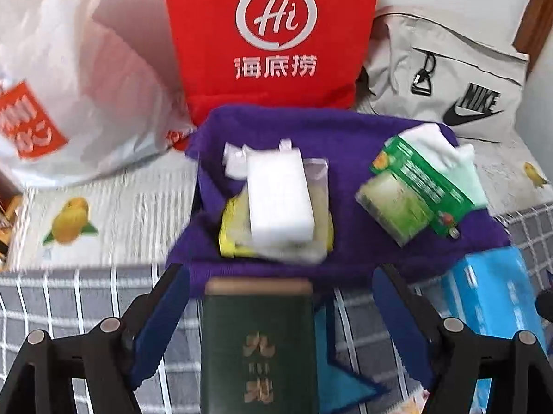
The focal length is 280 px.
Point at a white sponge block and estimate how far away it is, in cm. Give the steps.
Pixel: (282, 218)
Opposite edges: (249, 199), (308, 195)
Apparent span = sqrt((308 - 249)**2 + (199 - 195)**2) = 59 px
Actual span ~ 4.9 cm
Depth = focal length * actual span / apparent span = 280 * 4.9 / 59 = 23.3 cm
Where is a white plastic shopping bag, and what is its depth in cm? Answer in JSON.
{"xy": [71, 105], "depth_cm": 19.6}
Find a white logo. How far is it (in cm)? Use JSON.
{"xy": [269, 14], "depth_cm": 25.4}
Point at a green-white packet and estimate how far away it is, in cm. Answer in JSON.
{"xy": [408, 195], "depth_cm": 28.9}
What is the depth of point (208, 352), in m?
0.163
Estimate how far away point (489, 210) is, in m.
0.323
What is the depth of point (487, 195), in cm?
33.7
